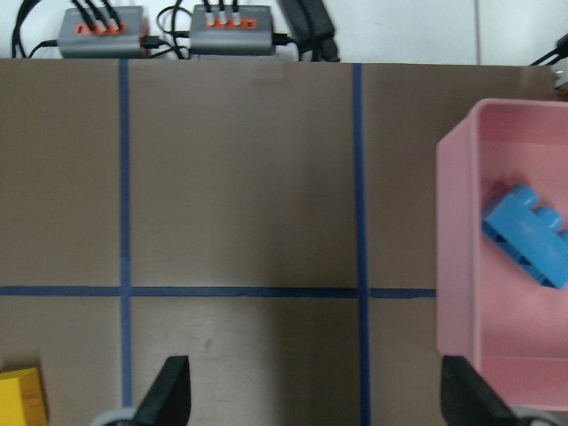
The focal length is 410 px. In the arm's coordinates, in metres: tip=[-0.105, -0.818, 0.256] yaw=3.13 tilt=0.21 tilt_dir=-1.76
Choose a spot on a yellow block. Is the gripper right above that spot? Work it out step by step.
Yellow block: pixel (22, 408)
Spot straight below the gripper: (291, 293)
Offset right in the image ≈ -0.259 m
Offset up in the image ≈ -0.102 m
Image right, in the arm's axes = (cos(yaw), sin(yaw)) = (cos(3.13), sin(3.13)) = (-1.000, 0.012)
Image up, in the arm's axes = (-sin(yaw), cos(yaw)) = (-0.012, -1.000)
Move = offset right · image right + offset up · image up = -0.259 · (-1.000, 0.012) + (-0.102) · (-0.012, -1.000) = (0.260, 0.099) m
New position = tip + move = (-0.105, -0.818) + (0.260, 0.099) = (0.155, -0.719) m
Length of the move = √(0.260² + 0.099²) = 0.278 m
Lined up (within 0.02 m)? 0.278 ≥ 0.02, so no
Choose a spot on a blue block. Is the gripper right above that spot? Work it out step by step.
Blue block: pixel (525, 232)
Spot straight below the gripper: (291, 293)
Offset right in the image ≈ 0.219 m
Offset up in the image ≈ 0.058 m
Image right, in the arm's axes = (cos(yaw), sin(yaw)) = (cos(3.13), sin(3.13)) = (-1.000, 0.012)
Image up, in the arm's axes = (-sin(yaw), cos(yaw)) = (-0.012, -1.000)
Move = offset right · image right + offset up · image up = 0.219 · (-1.000, 0.012) + 0.058 · (-0.012, -1.000) = (-0.220, -0.055) m
New position = tip + move = (-0.105, -0.818) + (-0.220, -0.055) = (-0.325, -0.873) m
Length of the move = √((-0.220)² + (-0.055)²) = 0.227 m
Lined up (within 0.02 m)? 0.227 ≥ 0.02, so no
